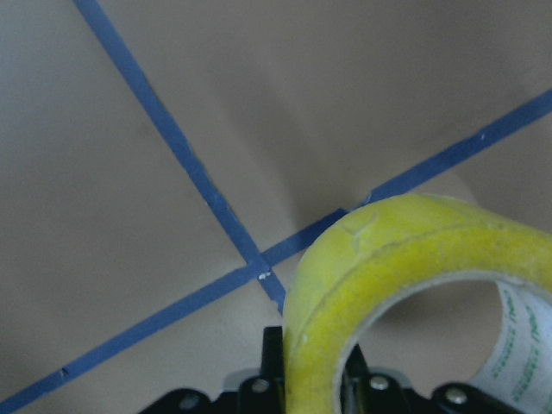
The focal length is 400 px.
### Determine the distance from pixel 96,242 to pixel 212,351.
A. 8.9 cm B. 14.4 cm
A. 8.9 cm

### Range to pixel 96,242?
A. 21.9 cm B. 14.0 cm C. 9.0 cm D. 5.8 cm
A. 21.9 cm

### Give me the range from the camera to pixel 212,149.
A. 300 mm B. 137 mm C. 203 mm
C. 203 mm

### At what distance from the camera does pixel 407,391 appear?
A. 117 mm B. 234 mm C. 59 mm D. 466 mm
A. 117 mm

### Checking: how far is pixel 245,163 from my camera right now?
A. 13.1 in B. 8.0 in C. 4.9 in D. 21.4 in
B. 8.0 in

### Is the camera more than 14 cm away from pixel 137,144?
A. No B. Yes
B. Yes

